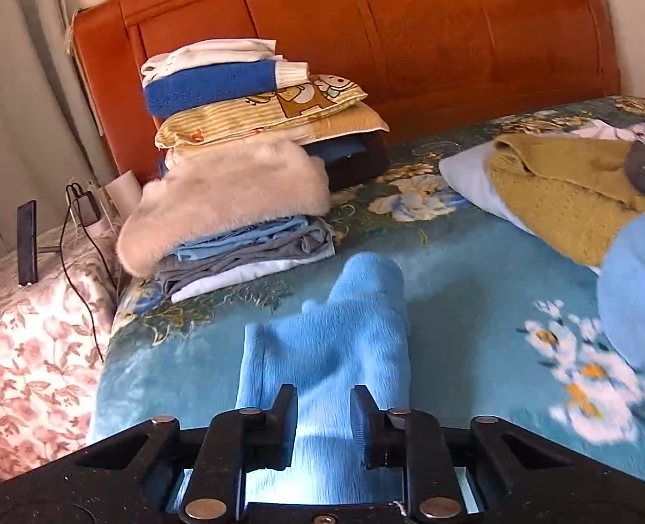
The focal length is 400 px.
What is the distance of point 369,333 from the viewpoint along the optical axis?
33.0 cm

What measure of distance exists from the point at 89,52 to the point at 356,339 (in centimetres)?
94.6

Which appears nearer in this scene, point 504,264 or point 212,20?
point 504,264

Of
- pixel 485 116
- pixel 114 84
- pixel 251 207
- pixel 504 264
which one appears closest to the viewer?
pixel 504 264

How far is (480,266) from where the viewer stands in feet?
1.57

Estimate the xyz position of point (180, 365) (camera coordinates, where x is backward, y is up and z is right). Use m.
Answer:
(-0.438, -0.119, -0.167)

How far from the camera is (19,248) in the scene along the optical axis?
2.079ft

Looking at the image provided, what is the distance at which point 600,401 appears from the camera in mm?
260

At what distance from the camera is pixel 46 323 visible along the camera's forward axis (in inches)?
22.92

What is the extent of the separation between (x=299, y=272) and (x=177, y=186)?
253 millimetres

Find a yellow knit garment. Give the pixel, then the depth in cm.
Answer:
(556,193), 42.1 cm

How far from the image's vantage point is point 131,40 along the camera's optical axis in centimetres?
77.9

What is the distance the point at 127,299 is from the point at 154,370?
0.773ft

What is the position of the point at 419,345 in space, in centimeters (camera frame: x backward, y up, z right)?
(-38.6, -8.2, 9.7)

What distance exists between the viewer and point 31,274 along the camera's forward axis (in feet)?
2.02

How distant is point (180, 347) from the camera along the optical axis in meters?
0.47

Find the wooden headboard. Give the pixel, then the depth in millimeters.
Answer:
(373, 28), 895 millimeters

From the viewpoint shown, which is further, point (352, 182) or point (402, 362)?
point (352, 182)

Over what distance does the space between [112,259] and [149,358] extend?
12.44 inches
